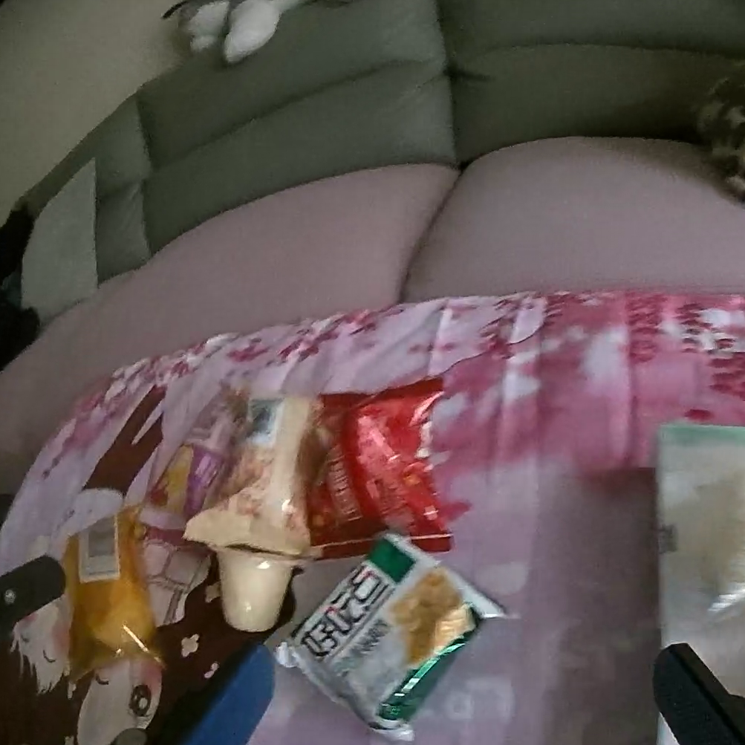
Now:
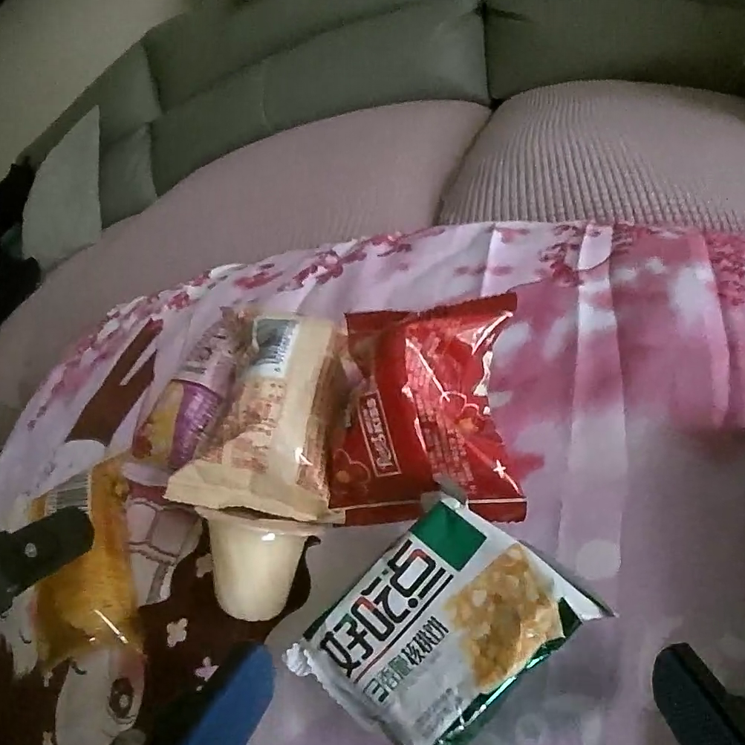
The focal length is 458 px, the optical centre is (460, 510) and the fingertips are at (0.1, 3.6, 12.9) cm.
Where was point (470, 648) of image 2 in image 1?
[406, 638]
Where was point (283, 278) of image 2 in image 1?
[270, 353]
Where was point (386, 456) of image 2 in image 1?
[350, 505]
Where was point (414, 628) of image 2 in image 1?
[367, 626]
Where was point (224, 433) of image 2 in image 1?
[229, 488]
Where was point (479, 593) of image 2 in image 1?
[412, 600]
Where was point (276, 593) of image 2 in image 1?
[270, 610]
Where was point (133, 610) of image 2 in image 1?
[153, 629]
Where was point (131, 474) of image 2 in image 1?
[147, 519]
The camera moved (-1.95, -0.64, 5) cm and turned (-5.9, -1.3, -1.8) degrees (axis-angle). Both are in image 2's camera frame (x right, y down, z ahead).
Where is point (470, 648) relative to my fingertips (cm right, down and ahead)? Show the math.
Same point in image 1: (406, 638)
Lens distortion: small
Corrected for the turn = (406, 638) rotated by (5.9, 1.3, 1.8) degrees = (414, 587)
Parallax in y = 587 - 648 = -61 px
Pixels from centre = 587 - 510 = 77 px
Depth = (focal length * move down - pixels from centre * move ahead) / parallax = (458 * (-0.64) - 77 * 5) / (-61) = (-293.12 - 385) / (-61) = -678.12 / (-61) = 11.1 cm
Right of the camera ~ 0.3 cm
Down from the camera ~ 3.5 cm
Offset = (right, down, depth) - fingertips = (0.3, 3.5, 11.1) - (0.1, 3.6, 12.9) = (0.2, -0.1, -1.8) cm
Between the fingers? yes
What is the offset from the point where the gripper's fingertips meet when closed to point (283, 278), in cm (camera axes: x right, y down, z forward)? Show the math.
Same point in image 1: (270, 353)
Lens distortion: too large to triangulate
Estimated depth ~ 25.5 cm
Right of the camera ~ -11.6 cm
Down from the camera ~ -15.2 cm
Offset = (right, down, depth) - fingertips = (-11.6, -15.2, 25.5) - (0.1, 3.6, 12.9) = (-11.7, -18.8, 12.6) cm
Between the fingers? no
